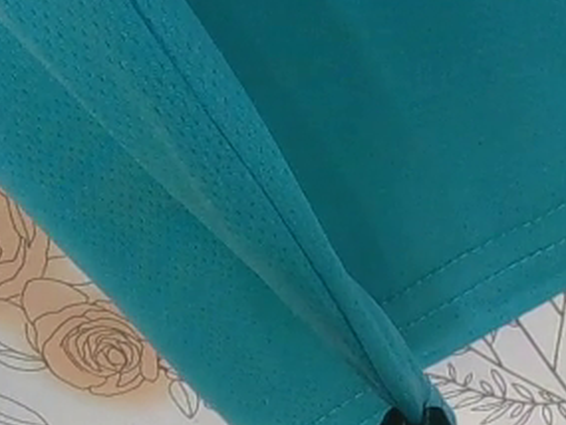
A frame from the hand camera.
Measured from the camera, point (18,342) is 0.183 meters away.
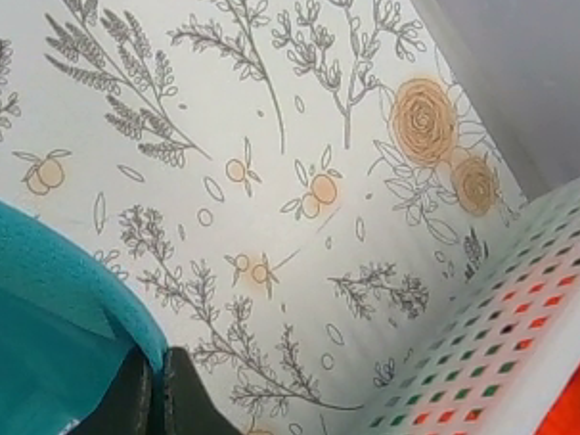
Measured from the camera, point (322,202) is 0.311 meters away.
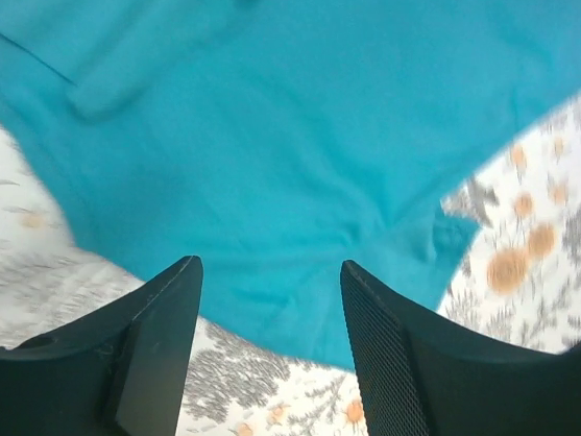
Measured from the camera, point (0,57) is 0.224 meters away.
